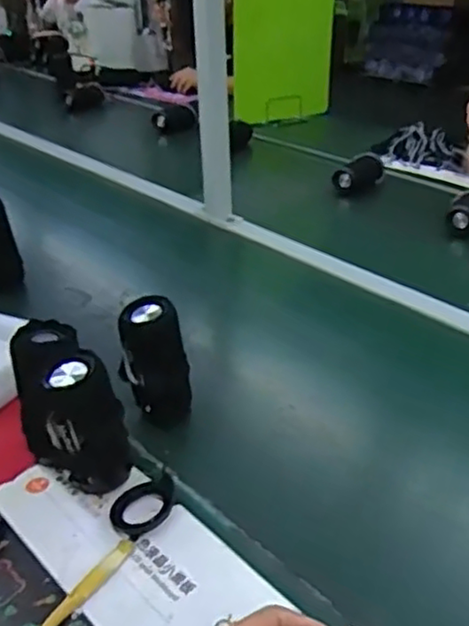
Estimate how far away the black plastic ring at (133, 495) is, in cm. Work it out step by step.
Edge pixels: (112, 524), (175, 487)
True size ≈ 7.1 cm
Size in pixels = √((175 - 112)² + (524 - 487)²) = 73 px
Focal length ≈ 670 px
Distance from the camera = focal length · true size / size in pixels = 670 · 7.1 / 73 = 65.2 cm
